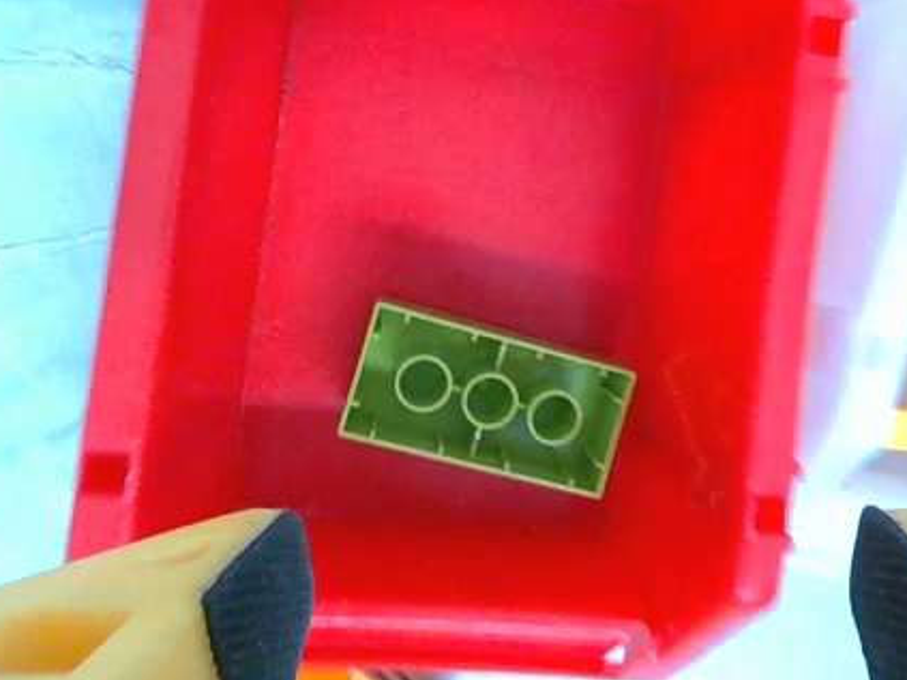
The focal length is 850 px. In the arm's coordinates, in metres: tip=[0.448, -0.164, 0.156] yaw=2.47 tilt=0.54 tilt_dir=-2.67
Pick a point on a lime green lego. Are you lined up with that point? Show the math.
Lime green lego: pixel (455, 393)
Spot straight below the gripper: (472, 407)
Error right in the image ≈ -0.003 m
Error up in the image ≈ 0.003 m
Image right, in the arm's axes = (cos(yaw), sin(yaw)) = (cos(2.47), sin(2.47)) = (-0.783, 0.622)
Image up, in the arm's axes = (-sin(yaw), cos(yaw)) = (-0.622, -0.783)
Move = error right × image right + error up × image up = -0.003 × (-0.783, 0.622) + 0.003 × (-0.622, -0.783) = (0.000, -0.004) m
New position = tip + move = (0.448, -0.164) + (0.000, -0.004) = (0.448, -0.168) m
Length of the move = √(0.000² + (-0.004)²) = 0.004 m
Lined up (within 0.02 m)? 0.004 < 0.02, so yes
